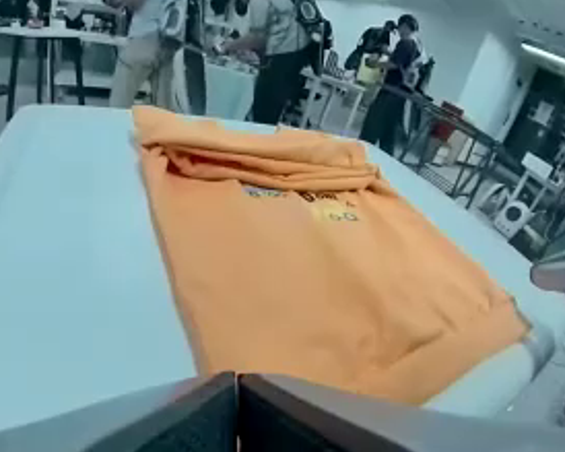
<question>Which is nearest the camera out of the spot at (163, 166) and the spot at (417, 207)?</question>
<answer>the spot at (163, 166)</answer>
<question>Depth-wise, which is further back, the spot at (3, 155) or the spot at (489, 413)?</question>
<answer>the spot at (3, 155)</answer>
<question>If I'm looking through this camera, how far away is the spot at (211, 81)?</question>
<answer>approx. 2373 mm</answer>
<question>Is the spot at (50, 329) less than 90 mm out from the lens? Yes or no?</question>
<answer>no</answer>
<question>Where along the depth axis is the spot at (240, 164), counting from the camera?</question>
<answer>approx. 377 mm</answer>
